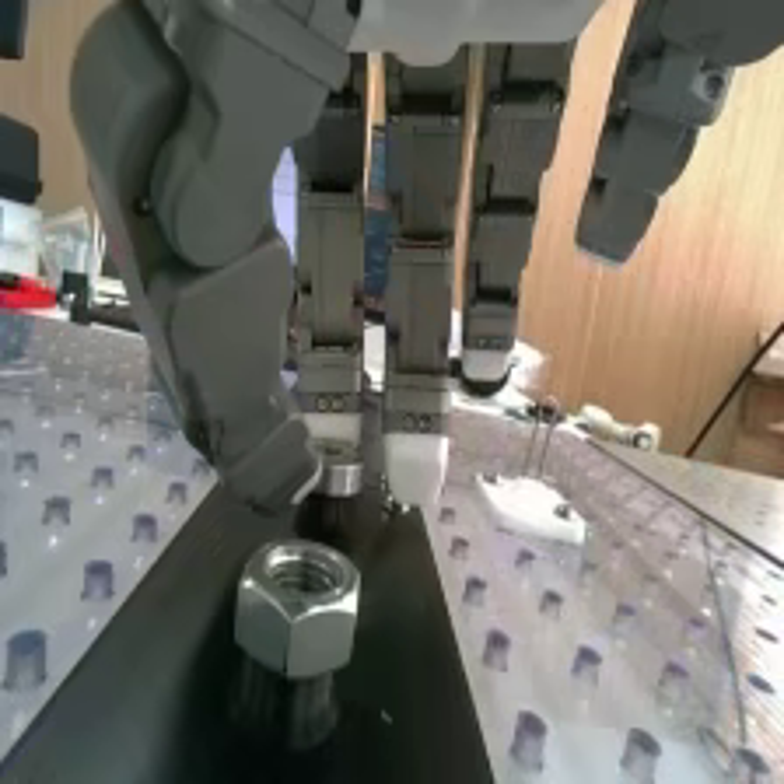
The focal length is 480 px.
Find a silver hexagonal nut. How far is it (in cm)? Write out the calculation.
Position in the image: (299, 603)
Edge pixels: (241, 603), (356, 616)
Size in pixels = √((356 - 241)² + (616 - 603)²) = 116 px
Real size ≈ 1.7 cm
Depth = focal length · real size / size in pixels = 480 · 1.7 / 116 = 7.0 cm
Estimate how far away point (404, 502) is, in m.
0.167
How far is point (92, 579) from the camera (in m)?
0.107
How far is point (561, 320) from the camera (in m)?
2.590
